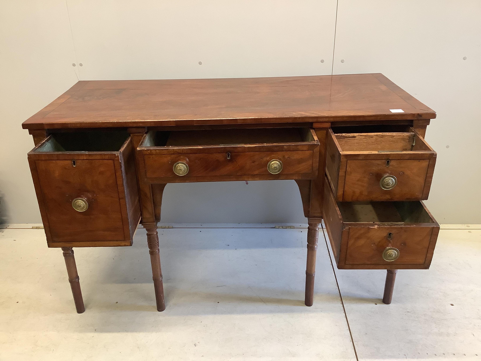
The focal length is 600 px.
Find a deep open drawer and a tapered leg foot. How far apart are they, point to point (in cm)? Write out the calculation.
Deep open drawer: pixel (228, 155), depth ≈ 186.7 cm
Tapered leg foot: pixel (156, 264), depth ≈ 213.6 cm
Offset in the image plane ≈ 46.0 cm
Depth offset = 213.6 - 186.7 = 26.9 cm
Total distance = √(offset in the image plane² + depth offset²) = √(46.0² + 26.9²) = 53.3 cm
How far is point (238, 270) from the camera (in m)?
2.41
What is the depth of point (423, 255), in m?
1.83
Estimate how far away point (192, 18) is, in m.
2.35
